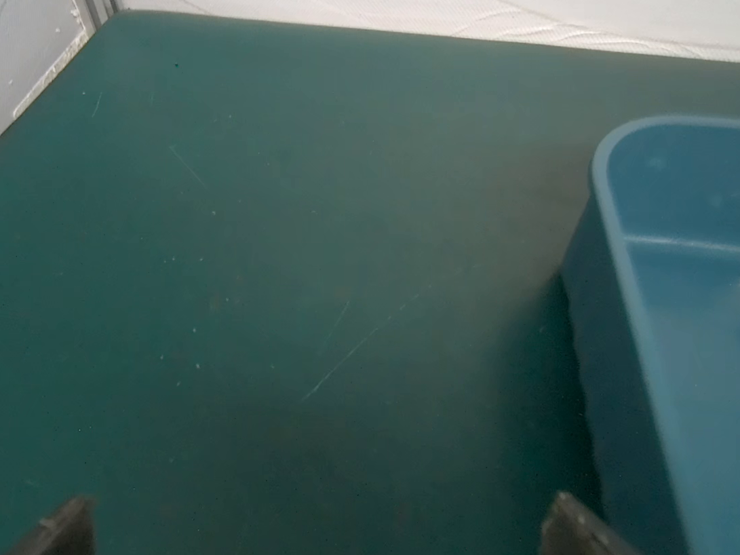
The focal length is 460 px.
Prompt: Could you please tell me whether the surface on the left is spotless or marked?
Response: Marked with scratches and specks.

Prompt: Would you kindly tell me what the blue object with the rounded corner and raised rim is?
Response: It is a plastic bin or tray.

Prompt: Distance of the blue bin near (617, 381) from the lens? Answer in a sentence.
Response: The blue bin near (617, 381) lies at roughly 16.8 cm from the camera.

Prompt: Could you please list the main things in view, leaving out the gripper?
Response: A bin, a green surface and white walls or edging.

